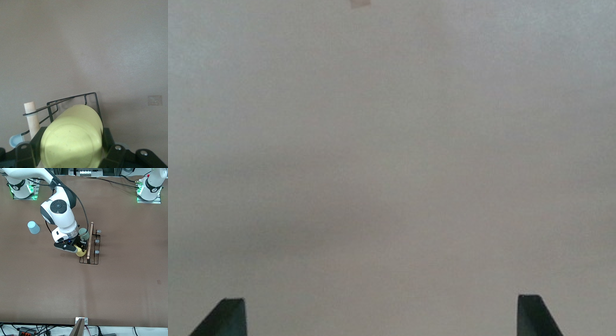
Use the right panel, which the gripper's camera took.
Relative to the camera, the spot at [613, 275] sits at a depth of 61.2 centimeters.
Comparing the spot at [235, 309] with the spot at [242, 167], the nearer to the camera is the spot at [235, 309].
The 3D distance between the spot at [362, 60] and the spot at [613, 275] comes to 43.6 centimeters.
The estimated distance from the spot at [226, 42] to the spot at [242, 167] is 15.7 centimeters.
